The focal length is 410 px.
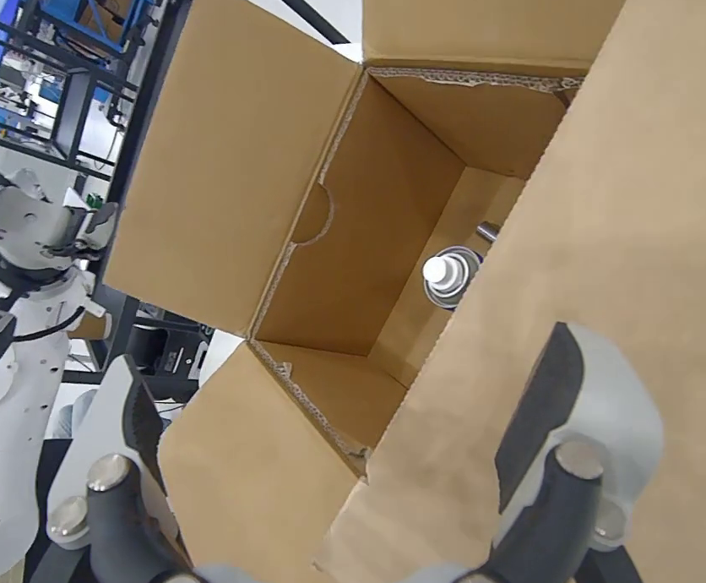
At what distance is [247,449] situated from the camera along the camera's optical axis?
0.273 meters

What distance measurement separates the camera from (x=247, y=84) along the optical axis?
11.54 inches

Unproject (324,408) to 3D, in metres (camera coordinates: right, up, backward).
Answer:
(-0.023, -0.084, -0.274)

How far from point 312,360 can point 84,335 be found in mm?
606

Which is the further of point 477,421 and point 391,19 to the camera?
point 391,19

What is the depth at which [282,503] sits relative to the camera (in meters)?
0.242

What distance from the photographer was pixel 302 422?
26.3 cm

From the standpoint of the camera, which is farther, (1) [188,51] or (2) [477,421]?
(1) [188,51]

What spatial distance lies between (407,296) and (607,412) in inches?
13.59

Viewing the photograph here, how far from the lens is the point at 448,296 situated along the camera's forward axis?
269mm

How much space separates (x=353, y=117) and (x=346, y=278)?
137 mm

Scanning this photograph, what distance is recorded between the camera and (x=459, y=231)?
398mm

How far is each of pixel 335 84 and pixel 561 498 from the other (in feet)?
1.004

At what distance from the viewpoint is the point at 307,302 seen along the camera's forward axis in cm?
35.8

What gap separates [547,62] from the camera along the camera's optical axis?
0.651 feet

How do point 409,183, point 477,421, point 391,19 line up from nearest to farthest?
point 477,421, point 391,19, point 409,183

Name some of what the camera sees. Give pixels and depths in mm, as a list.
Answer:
- can (449,272): 263 mm

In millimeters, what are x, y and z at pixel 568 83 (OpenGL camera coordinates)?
(103, 99, -195)
